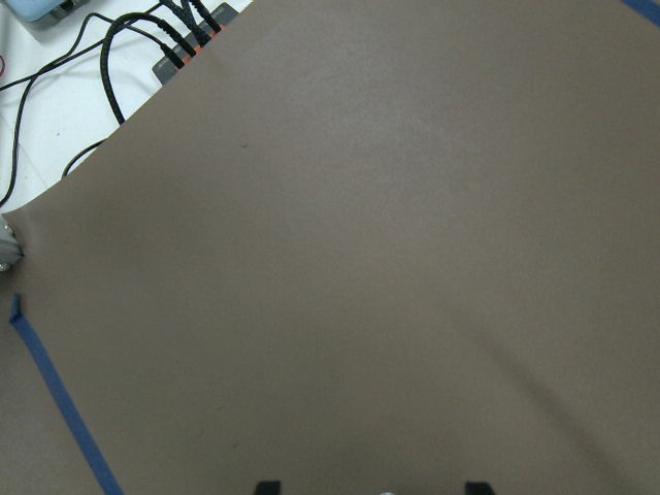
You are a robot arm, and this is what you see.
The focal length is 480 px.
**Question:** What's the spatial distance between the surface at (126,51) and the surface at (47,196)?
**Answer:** 22 centimetres or so.

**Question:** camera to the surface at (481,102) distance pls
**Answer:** The surface at (481,102) sits about 27 centimetres away.

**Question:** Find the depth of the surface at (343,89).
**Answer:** Roughly 29 centimetres from the viewpoint.

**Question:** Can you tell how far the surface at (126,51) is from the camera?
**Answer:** The camera is 48 centimetres from the surface at (126,51).

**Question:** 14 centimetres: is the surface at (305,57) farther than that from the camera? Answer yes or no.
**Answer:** Yes

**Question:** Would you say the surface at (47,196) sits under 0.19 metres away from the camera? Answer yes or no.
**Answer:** No

